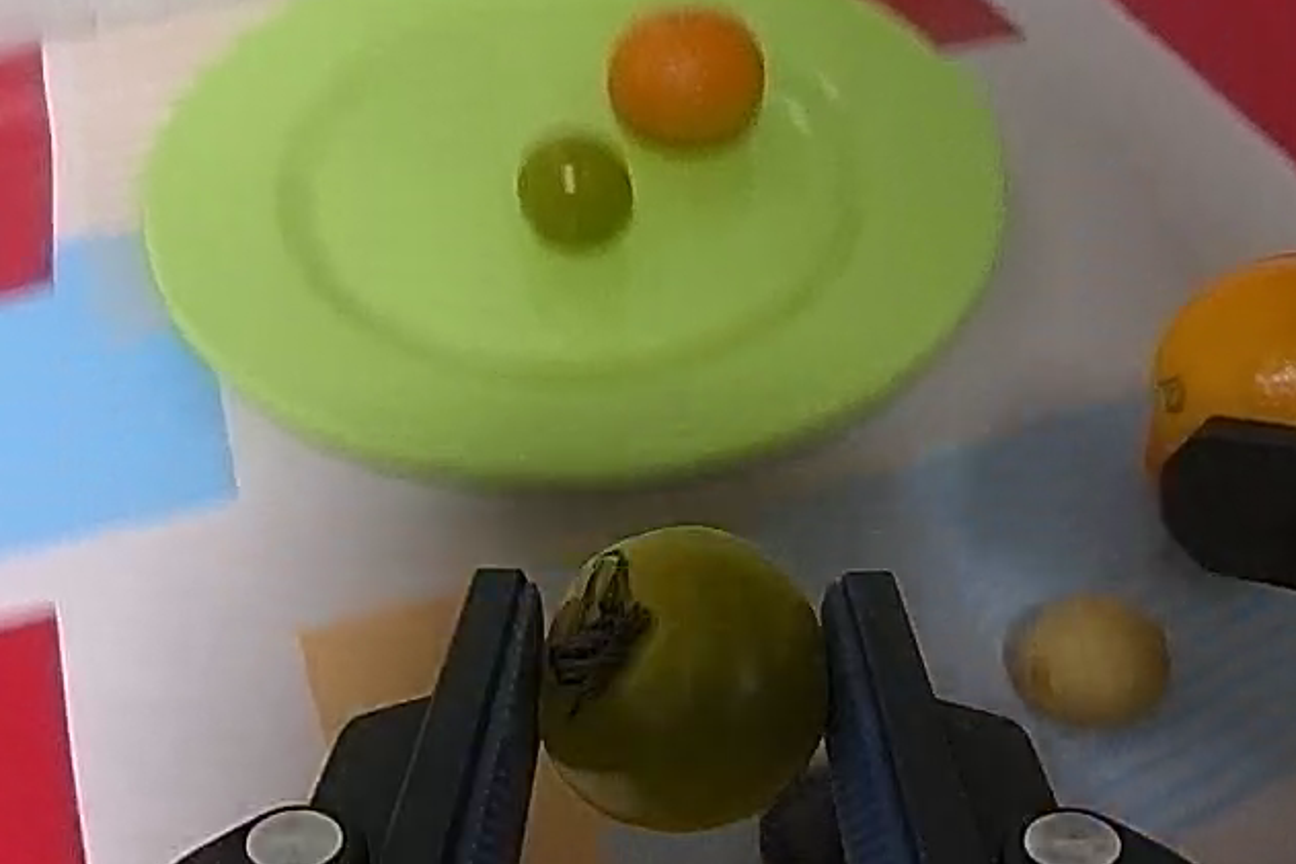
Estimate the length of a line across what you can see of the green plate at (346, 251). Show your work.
Physical span ≈ 21.7 cm
Opposite edges: (144, 207), (1003, 207)
Span in pixels = 1003 - 144 = 859 px
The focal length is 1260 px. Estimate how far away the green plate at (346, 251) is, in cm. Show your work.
Depth = focal length × physical span / span in pixels = 1260 × 21.7 / 859 = 31.8 cm
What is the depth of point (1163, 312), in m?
0.311
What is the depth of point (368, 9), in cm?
36.9
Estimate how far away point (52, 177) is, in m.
0.333
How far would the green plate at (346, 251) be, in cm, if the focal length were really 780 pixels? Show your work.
Depth = focal length × physical span / span in pixels = 780 × 21.7 / 859 = 19.7 cm
